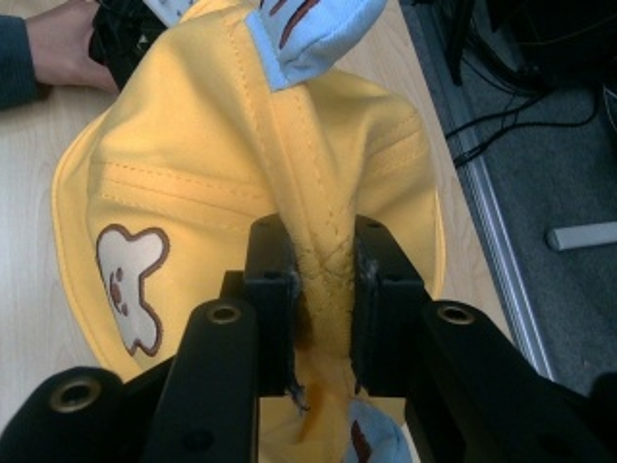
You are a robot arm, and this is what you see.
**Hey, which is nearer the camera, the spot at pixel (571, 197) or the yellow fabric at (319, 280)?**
The yellow fabric at (319, 280)

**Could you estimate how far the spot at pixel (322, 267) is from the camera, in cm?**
Approximately 9.6 centimetres

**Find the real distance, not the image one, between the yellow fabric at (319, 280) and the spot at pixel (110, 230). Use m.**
Approximately 0.071 metres

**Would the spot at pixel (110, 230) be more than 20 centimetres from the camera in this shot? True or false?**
False

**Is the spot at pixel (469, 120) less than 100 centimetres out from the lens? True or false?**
False

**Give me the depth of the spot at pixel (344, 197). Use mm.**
Approximately 98 millimetres

